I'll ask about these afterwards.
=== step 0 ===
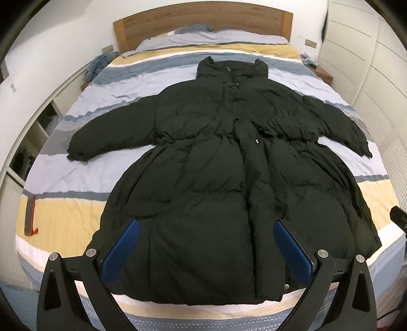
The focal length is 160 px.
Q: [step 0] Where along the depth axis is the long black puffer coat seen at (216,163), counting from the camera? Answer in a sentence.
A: The distance between the lens and the long black puffer coat seen at (216,163) is 27.7 cm.
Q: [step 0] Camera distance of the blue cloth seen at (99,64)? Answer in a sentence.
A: The blue cloth seen at (99,64) has a depth from the camera of 104.5 cm.
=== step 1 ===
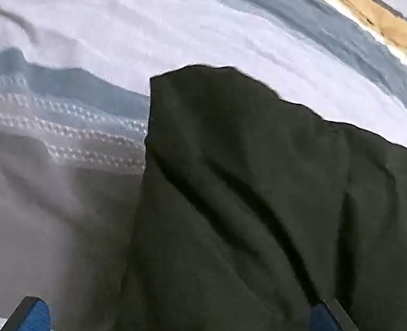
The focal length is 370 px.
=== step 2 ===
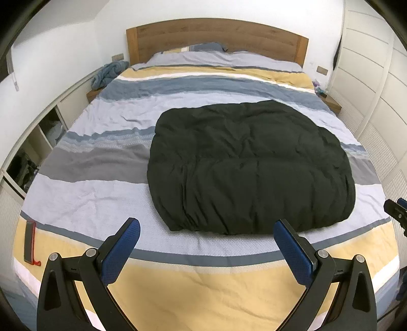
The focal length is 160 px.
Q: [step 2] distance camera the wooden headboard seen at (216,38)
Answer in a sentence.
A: The depth of the wooden headboard seen at (216,38) is 108.0 cm.
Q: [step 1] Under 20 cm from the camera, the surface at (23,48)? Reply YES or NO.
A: NO
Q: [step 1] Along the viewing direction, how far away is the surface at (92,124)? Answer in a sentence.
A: The photo places the surface at (92,124) at a depth of 35.9 cm.
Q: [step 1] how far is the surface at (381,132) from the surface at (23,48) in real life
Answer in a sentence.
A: In the real scene, the surface at (23,48) and the surface at (381,132) are separated by 62.2 cm, point to point.
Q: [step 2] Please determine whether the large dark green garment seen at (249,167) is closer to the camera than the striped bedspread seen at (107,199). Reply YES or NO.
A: YES
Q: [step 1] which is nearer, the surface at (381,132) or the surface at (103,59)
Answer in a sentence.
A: Between the surface at (103,59) and the surface at (381,132), the nearer to the camera turns out to be the surface at (103,59).
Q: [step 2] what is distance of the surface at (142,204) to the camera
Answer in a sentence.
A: The surface at (142,204) appears at a camera distance of 36.1 cm.
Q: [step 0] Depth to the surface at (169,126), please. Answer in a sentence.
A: Looking through the camera, the surface at (169,126) is about 34.8 cm away.
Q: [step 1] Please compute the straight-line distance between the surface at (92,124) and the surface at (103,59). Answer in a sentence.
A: The estimated distance from the surface at (103,59) to the surface at (92,124) is 10.5 cm.
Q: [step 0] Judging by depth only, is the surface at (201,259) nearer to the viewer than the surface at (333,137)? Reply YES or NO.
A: YES
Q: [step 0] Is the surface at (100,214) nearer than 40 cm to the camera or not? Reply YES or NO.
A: YES
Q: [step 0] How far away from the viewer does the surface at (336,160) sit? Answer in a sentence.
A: The surface at (336,160) is at a depth of 29.4 cm.
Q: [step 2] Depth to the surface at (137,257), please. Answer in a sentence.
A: Looking through the camera, the surface at (137,257) is about 28.1 cm away.
